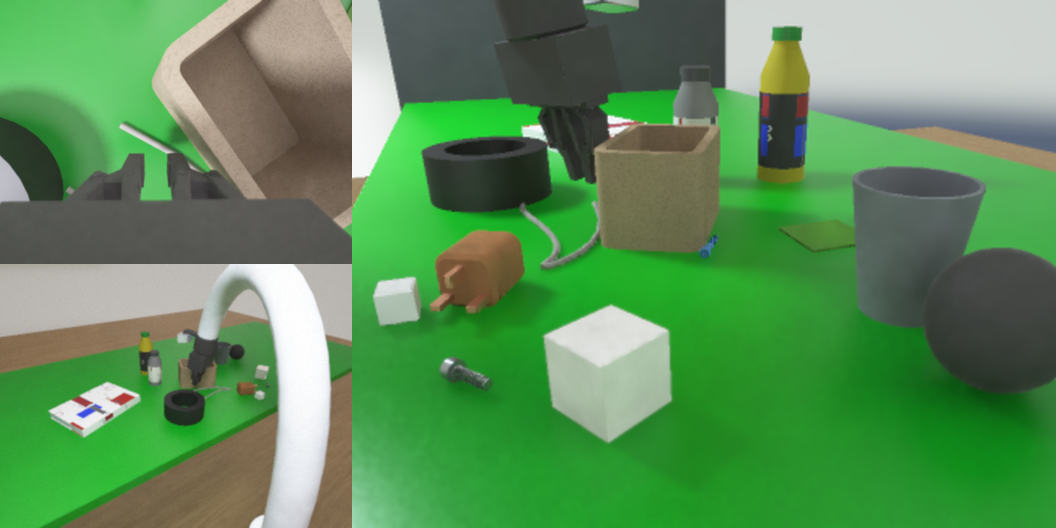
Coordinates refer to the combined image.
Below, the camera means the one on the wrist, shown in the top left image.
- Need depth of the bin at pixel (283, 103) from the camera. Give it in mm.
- Roughly 172 mm
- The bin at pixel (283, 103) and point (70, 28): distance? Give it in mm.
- Roughly 168 mm
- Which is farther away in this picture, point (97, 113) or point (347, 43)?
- Point (97, 113)
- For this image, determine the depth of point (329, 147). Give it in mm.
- Roughly 157 mm
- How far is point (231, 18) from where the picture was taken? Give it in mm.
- Roughly 92 mm
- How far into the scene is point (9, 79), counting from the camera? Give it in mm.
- Roughly 145 mm
